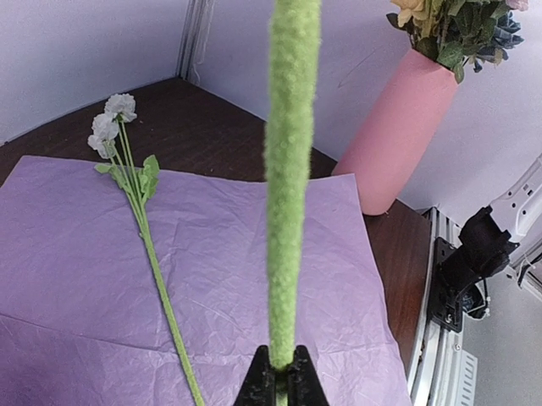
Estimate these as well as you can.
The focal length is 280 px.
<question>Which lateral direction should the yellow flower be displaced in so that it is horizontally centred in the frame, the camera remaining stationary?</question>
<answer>left</answer>
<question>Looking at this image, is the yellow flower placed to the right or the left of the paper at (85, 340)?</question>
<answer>right</answer>
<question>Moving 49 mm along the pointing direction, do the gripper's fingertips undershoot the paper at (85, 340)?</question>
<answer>yes</answer>
